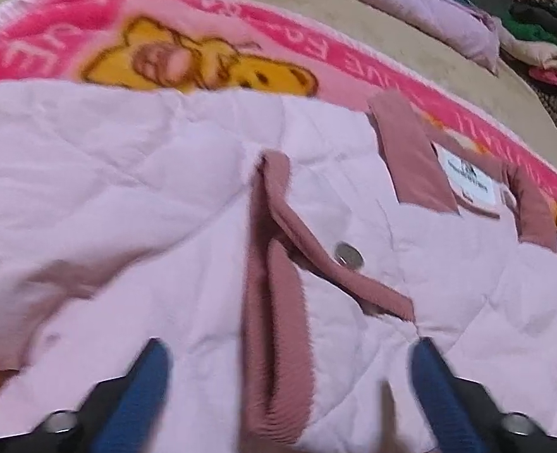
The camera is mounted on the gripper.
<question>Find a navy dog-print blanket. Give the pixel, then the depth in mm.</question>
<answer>I'd need a view that shows the navy dog-print blanket, and this one doesn't.</answer>
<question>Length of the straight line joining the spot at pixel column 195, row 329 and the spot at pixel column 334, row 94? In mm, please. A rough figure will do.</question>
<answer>A straight line from the spot at pixel column 195, row 329 to the spot at pixel column 334, row 94 would be 324 mm long.</answer>
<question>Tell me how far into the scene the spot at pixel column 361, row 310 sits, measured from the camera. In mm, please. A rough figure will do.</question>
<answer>The spot at pixel column 361, row 310 appears at a camera distance of 155 mm.</answer>
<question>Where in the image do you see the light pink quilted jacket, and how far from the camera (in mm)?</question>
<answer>column 48, row 199, 145 mm</answer>
